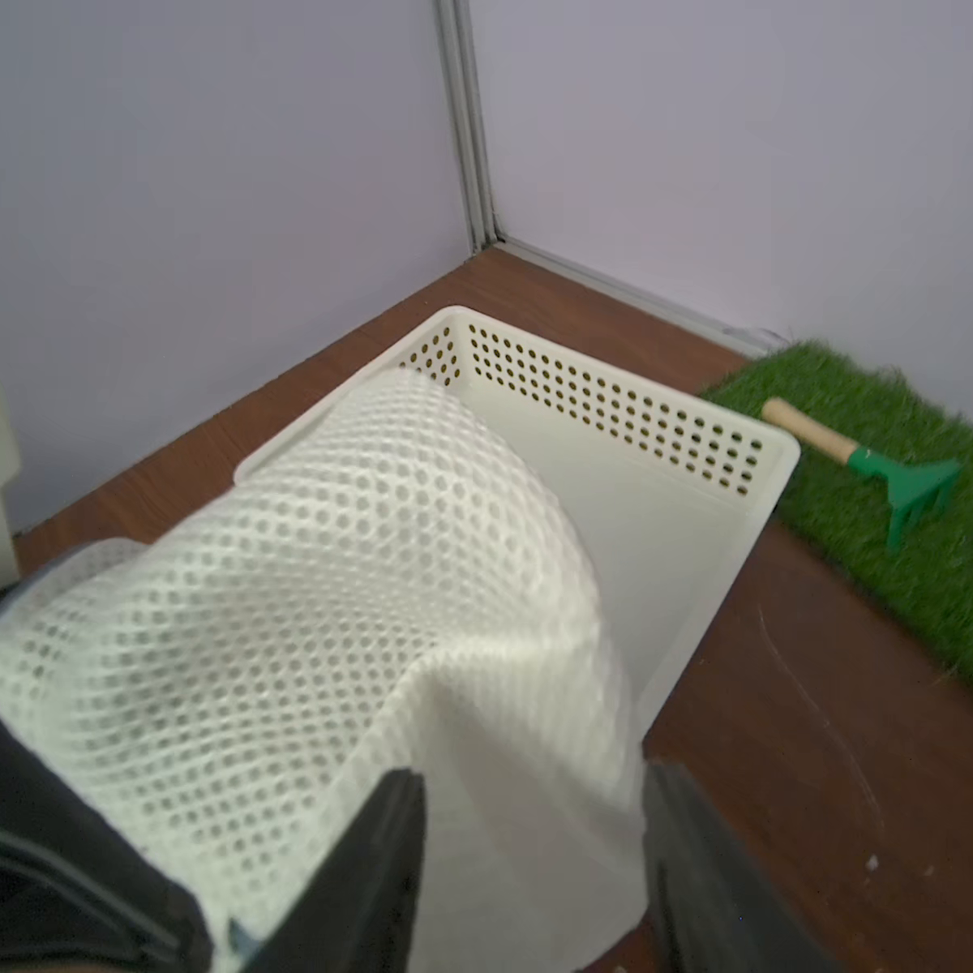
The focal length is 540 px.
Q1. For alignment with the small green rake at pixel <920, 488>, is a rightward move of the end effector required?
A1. yes

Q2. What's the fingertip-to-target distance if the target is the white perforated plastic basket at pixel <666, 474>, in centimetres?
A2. Roughly 39.7 centimetres.

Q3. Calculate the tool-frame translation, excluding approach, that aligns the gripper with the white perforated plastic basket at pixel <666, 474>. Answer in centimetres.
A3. It's 12.9 centimetres to the right and 10.8 centimetres down in the gripper's frame.

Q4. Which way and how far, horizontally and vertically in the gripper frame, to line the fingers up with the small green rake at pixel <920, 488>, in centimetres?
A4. To center the small green rake at pixel <920, 488> on the tool axis, the gripper moves 30.4 centimetres to the right and 9.3 centimetres down.

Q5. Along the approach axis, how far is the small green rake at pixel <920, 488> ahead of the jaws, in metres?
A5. About 0.306 metres along the axis.

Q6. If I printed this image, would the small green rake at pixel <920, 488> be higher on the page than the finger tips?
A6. Yes.

